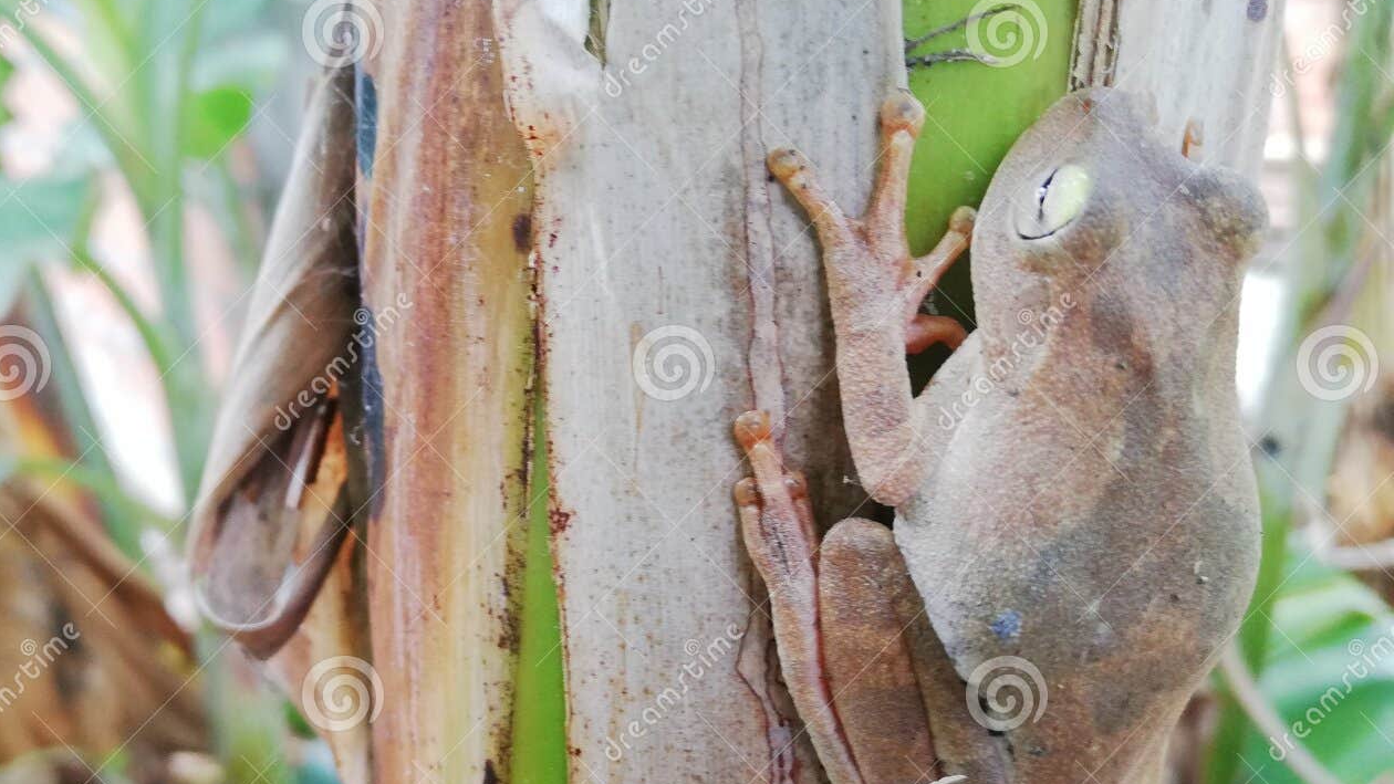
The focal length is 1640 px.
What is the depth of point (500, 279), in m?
0.148
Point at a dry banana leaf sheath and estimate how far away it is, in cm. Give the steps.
Position in the image: (287, 401)
Edge pixels: (249, 646), (340, 68)
Span in pixels = sqrt((340 - 249)**2 + (646 - 68)**2) = 585 px
True span ~ 6.7 cm
Distance = focal length * true span / span in pixels = 1640 * 6.7 / 585 = 18.8 cm
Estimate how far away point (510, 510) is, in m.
0.152
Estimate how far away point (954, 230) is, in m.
0.150
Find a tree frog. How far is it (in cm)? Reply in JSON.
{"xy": [1018, 492], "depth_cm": 15.8}
